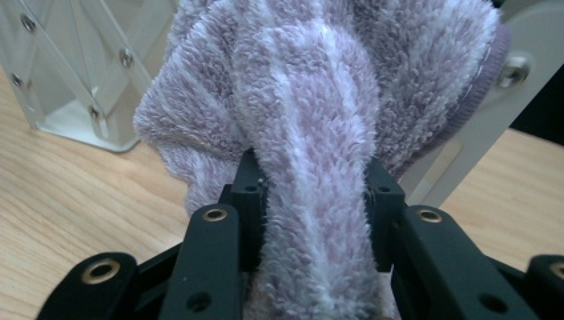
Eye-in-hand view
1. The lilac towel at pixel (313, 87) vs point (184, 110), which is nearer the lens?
the lilac towel at pixel (313, 87)
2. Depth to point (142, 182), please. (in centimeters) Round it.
approx. 22 centimeters
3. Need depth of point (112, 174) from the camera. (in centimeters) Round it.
approx. 22 centimeters
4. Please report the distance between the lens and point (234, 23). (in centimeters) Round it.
approx. 10 centimeters
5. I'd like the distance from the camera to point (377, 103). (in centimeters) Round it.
approx. 9 centimeters
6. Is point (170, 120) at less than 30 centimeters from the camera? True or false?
true
